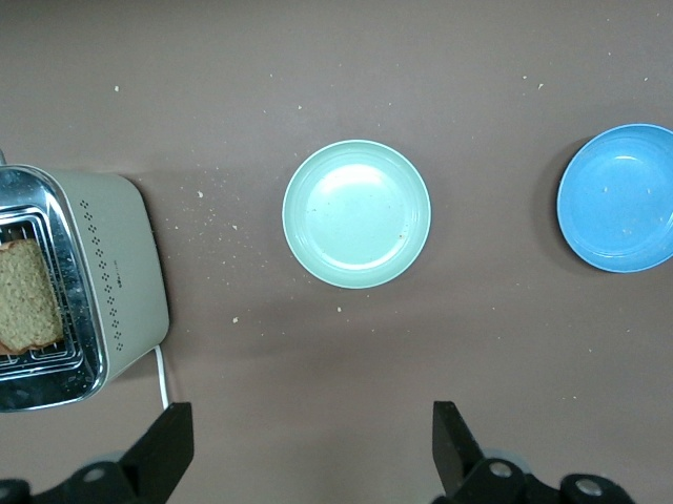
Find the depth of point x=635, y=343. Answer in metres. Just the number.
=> 0.586
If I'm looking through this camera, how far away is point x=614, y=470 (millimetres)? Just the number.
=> 614
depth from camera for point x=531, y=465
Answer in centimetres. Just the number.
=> 61.4
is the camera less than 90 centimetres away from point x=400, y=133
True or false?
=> true
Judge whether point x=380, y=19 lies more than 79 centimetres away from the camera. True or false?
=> false
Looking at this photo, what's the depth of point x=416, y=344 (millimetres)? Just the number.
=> 590
